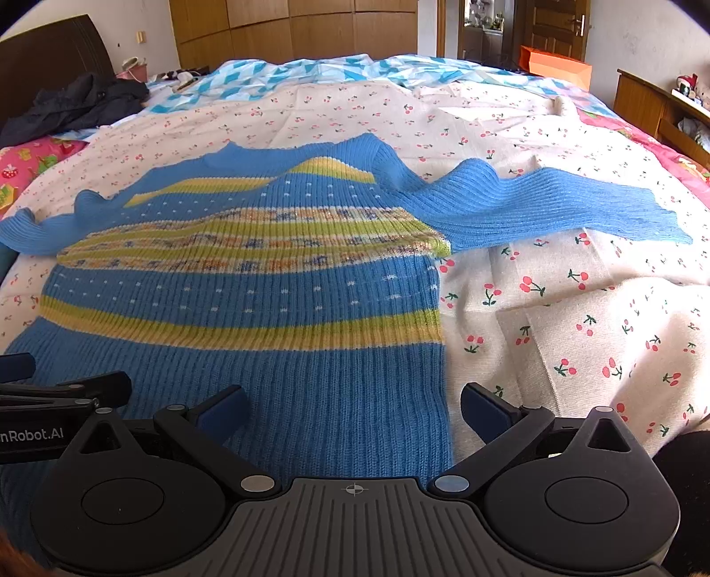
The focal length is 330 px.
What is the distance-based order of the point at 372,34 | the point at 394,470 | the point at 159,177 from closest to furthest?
the point at 394,470 < the point at 159,177 < the point at 372,34

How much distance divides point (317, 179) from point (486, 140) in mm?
204

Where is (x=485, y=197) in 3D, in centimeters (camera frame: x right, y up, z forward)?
(10.5, 8.9, 24.4)

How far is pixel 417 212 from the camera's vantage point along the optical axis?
0.229 m

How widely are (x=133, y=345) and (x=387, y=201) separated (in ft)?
0.669

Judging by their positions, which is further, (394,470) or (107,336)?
(107,336)

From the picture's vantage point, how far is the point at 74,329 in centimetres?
18.9

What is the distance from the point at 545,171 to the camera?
0.253 meters

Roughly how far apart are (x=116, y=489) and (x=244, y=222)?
0.708ft

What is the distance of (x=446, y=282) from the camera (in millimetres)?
217

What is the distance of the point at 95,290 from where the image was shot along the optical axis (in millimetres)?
211

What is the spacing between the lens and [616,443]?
0.200 feet

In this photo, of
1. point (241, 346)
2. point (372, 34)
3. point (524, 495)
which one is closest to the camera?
point (524, 495)

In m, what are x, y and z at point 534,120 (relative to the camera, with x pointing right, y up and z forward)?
(0.263, 0.275, 0.380)

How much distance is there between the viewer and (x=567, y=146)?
1.159ft

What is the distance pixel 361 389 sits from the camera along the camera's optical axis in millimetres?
158

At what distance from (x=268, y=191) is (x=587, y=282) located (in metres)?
0.245

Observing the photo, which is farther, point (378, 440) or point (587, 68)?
point (587, 68)

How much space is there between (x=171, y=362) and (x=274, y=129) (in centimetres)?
36.7

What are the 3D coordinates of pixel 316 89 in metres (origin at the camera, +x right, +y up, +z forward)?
(-0.066, 0.368, 0.473)

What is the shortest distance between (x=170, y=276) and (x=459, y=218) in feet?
0.698

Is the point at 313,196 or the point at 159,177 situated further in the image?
the point at 159,177

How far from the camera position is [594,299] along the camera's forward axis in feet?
0.521
